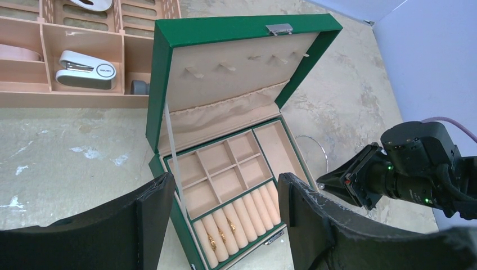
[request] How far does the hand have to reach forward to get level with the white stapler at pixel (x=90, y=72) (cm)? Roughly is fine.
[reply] 18 cm
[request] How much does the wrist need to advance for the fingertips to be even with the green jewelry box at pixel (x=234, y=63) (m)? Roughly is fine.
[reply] 0.16 m
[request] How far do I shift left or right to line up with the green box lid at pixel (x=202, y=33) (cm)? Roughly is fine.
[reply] left 2 cm
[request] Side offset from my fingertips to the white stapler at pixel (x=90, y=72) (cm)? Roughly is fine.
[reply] left 18 cm
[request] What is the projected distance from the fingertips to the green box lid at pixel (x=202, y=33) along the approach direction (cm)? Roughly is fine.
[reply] 11 cm
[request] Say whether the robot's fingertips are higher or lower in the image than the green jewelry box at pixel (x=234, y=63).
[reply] lower
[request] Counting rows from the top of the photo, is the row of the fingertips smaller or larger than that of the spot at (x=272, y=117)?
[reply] larger
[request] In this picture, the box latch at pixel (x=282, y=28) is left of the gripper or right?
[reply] right
